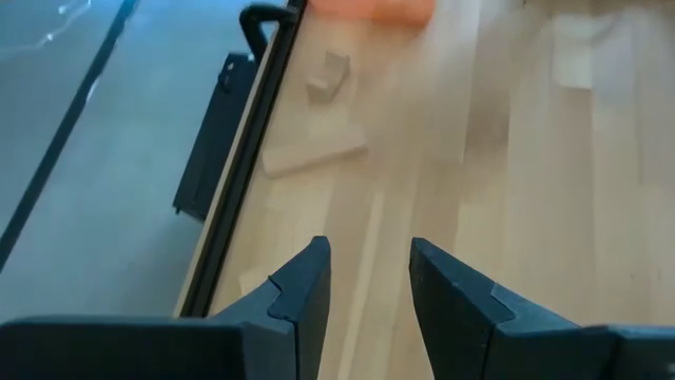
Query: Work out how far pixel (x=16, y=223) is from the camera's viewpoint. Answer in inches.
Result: 56.9 inches
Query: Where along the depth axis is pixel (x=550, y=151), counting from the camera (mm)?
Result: 391 millimetres
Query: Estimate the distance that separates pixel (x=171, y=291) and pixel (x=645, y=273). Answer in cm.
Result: 134.0 centimetres
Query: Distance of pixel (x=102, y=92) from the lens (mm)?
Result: 1688 millimetres
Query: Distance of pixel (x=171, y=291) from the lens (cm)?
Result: 125.7 centimetres
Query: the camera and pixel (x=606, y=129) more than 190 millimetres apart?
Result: yes
